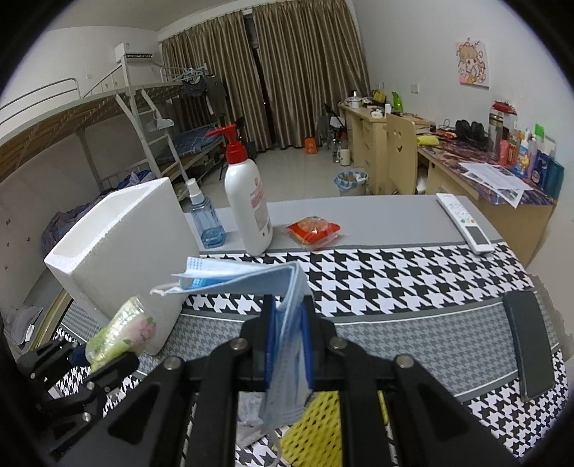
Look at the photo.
distance the blue face mask @ [287, 341] to point [160, 285] = 21cm
the foam box @ [121, 247] distance to camera = 18cm
additional distance the blue spray bottle @ [206, 219] beyond the tissue pack @ [121, 330] = 24cm
the red snack packet @ [314, 231] to the grey table @ [377, 219] straight line = 13cm
closer to viewer point [330, 112] vs the white pump bottle @ [248, 200] = The white pump bottle @ [248, 200]
shallower of point [354, 370] and the white remote @ [464, 223] = Point [354, 370]
distance between the tissue pack @ [121, 330] and the white pump bottle @ [248, 200] = 22cm
